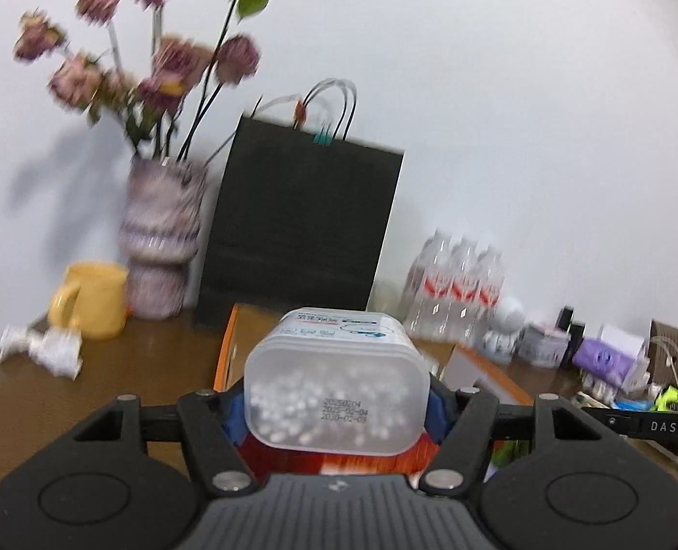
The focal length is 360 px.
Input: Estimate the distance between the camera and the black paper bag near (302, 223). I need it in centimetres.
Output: 52.5 cm
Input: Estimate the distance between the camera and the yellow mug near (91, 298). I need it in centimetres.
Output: 38.3 cm
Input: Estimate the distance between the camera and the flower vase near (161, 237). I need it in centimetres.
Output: 47.6 cm
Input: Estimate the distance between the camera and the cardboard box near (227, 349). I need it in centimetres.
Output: 33.0 cm
